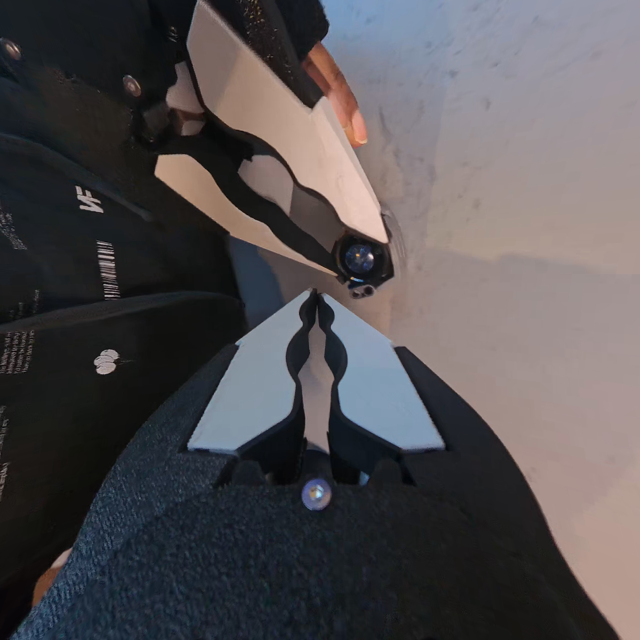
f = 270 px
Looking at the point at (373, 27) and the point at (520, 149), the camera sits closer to the point at (520, 149).
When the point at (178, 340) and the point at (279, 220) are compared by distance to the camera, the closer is the point at (279, 220).
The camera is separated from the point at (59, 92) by 0.100 meters.
